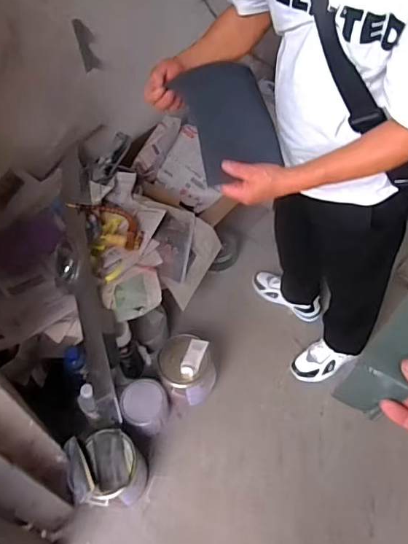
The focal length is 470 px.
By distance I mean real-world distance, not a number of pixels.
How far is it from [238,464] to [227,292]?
1.912 feet

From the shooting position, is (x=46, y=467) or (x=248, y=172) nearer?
(x=248, y=172)

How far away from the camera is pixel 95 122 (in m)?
1.588

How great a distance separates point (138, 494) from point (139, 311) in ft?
1.618

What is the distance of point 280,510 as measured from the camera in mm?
1368

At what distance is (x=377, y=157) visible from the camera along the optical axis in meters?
0.680

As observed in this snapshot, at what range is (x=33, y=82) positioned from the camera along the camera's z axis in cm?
138.2

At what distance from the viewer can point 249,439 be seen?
4.791ft

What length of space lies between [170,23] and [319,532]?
1616mm

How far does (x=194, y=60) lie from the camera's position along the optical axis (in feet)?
2.808

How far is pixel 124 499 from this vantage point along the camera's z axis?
4.450 feet

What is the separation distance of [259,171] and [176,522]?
1.029 meters

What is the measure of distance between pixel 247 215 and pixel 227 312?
367mm

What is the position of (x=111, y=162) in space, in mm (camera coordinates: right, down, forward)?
(-308, -366, 1517)

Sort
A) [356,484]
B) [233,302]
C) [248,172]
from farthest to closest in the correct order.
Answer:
[233,302] > [356,484] > [248,172]

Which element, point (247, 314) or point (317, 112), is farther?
point (247, 314)

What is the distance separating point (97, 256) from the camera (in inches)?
53.99

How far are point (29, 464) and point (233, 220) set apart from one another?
1.035m

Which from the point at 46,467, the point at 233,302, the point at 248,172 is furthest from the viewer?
the point at 233,302

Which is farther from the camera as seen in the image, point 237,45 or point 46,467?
point 46,467

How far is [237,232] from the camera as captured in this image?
1.797 meters

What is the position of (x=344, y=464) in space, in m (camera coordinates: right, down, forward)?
(0.386, 0.520, 1.407)

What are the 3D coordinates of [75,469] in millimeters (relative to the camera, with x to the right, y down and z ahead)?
(-329, 490, 1265)
